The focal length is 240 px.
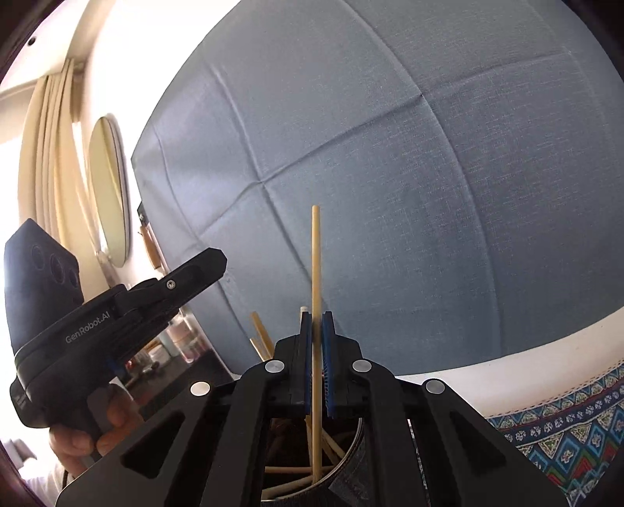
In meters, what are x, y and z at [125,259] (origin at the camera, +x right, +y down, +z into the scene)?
(-0.654, 0.001, 0.663)

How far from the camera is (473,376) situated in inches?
9.01

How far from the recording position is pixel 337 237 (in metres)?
0.259

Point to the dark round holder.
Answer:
[350,463]

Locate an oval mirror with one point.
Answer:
(109, 191)

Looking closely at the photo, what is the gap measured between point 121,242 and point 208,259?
0.734 meters

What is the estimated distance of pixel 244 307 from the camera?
39.3 centimetres

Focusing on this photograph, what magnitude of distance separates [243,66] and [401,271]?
0.326 meters

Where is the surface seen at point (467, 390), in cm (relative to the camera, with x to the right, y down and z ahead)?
(20.7, 17.3, 23.2)

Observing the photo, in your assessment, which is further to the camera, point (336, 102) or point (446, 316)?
point (446, 316)

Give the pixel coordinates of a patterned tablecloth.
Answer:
[565, 429]

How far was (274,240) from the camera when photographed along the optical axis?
0.997 feet

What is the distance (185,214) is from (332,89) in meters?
0.329

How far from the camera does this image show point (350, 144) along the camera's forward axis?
8.48 inches

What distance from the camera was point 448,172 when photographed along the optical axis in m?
0.180

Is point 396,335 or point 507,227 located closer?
point 507,227

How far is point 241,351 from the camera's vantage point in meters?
0.462

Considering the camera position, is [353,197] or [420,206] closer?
[420,206]

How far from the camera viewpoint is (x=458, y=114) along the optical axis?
0.155m

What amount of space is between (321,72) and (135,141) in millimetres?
514
